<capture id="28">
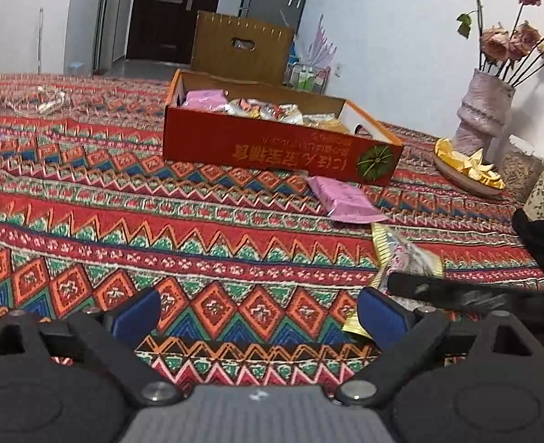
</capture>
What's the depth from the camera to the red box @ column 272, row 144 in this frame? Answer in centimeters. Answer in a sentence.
The camera sees the red box @ column 272, row 144 at a depth of 41.1 cm.
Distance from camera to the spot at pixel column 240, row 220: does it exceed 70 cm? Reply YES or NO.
NO
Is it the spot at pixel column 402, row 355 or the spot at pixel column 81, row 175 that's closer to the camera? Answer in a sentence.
Between the spot at pixel column 402, row 355 and the spot at pixel column 81, row 175, the one more in the foreground is the spot at pixel column 402, row 355.
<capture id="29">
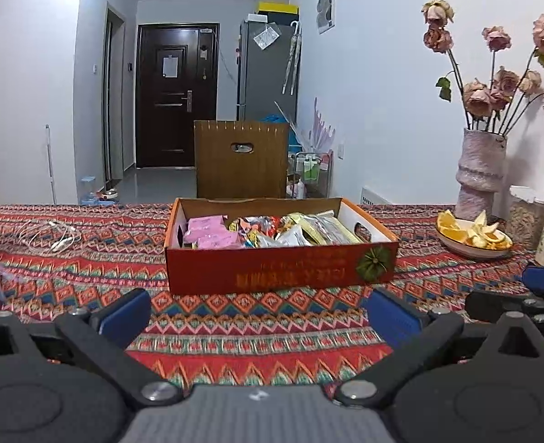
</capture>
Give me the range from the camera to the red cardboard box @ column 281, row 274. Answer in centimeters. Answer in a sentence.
The red cardboard box @ column 281, row 274 has a depth from the camera of 44.5 cm.
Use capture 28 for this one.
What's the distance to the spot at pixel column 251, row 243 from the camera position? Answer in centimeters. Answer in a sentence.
The camera is separated from the spot at pixel column 251, row 243 by 30.7 cm.
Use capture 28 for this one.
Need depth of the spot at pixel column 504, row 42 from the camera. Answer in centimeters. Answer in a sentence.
The depth of the spot at pixel column 504, row 42 is 50.3 cm.
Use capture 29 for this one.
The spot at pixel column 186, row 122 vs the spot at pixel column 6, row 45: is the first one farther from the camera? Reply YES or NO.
YES
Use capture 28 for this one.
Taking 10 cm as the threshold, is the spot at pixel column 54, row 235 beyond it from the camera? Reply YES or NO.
YES
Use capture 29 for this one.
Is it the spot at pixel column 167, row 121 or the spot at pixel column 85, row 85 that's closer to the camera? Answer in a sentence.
Depth-wise, of the spot at pixel column 167, row 121 and the spot at pixel column 85, row 85, the nearer is the spot at pixel column 85, row 85.
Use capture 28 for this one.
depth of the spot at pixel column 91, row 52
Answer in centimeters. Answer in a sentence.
The camera depth at the spot at pixel column 91, row 52 is 278.1 cm.
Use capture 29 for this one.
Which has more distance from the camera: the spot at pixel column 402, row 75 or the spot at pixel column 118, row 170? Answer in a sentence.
Seen from the camera, of the spot at pixel column 118, row 170 and the spot at pixel column 402, row 75 the further one is the spot at pixel column 118, row 170.
